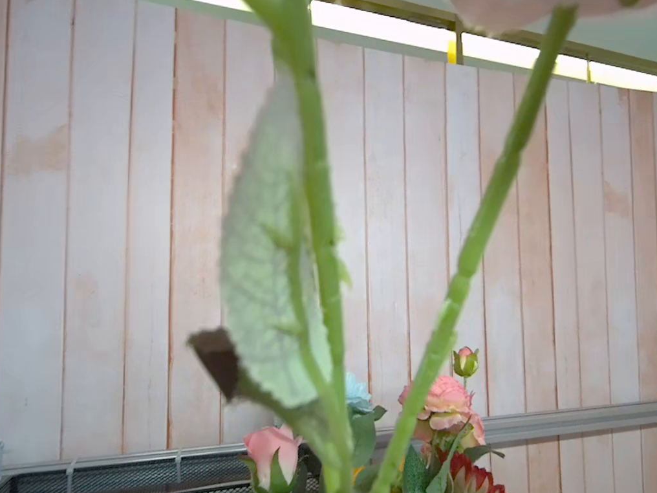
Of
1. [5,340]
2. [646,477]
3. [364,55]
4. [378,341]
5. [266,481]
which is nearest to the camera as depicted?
[266,481]

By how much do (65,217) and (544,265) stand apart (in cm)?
71.4

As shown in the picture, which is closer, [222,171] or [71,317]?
[71,317]

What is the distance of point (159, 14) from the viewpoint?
1.985ft

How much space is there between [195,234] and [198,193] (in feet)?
0.169

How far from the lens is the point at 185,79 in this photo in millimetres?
604

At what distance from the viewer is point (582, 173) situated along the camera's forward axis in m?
0.765

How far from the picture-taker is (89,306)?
0.538 m

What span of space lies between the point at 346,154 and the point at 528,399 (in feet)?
1.555

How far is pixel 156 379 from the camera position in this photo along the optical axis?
0.552 m

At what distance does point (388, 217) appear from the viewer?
667 mm

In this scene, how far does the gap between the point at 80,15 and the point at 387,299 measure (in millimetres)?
536

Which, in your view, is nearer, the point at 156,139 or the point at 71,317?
the point at 71,317

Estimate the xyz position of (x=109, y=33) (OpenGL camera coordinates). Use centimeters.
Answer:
(-27.9, 25.3, -58.4)

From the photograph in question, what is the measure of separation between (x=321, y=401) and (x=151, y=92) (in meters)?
0.604

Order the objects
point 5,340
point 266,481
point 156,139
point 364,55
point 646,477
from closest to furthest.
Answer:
1. point 266,481
2. point 5,340
3. point 156,139
4. point 364,55
5. point 646,477

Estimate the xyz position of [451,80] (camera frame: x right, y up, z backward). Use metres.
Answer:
(0.204, 0.253, -0.721)

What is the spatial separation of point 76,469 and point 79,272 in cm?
20.9

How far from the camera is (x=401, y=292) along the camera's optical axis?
2.159 feet

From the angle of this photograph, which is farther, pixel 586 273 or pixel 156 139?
pixel 586 273

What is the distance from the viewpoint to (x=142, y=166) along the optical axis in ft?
1.889

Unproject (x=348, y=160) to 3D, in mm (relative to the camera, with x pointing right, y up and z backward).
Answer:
(32, 118, -659)

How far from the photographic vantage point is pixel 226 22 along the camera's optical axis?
2.066ft
